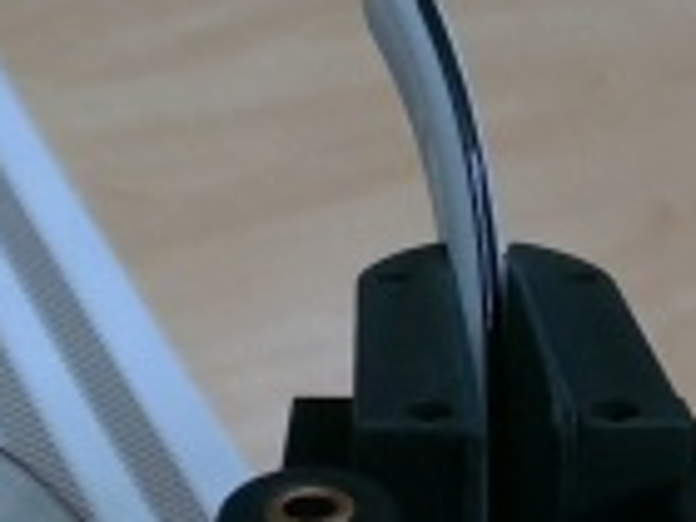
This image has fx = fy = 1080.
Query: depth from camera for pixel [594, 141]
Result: Roughly 37.3 cm.
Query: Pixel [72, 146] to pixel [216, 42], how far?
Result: Roughly 7.0 cm.
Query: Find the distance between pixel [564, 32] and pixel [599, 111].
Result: Roughly 4.4 cm.
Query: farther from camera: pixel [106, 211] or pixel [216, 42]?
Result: Pixel [216, 42].
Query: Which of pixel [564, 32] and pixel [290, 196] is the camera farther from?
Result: Pixel [564, 32].
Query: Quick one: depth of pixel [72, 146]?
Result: Roughly 31.3 cm.
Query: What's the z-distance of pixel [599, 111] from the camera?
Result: Roughly 38.5 cm.
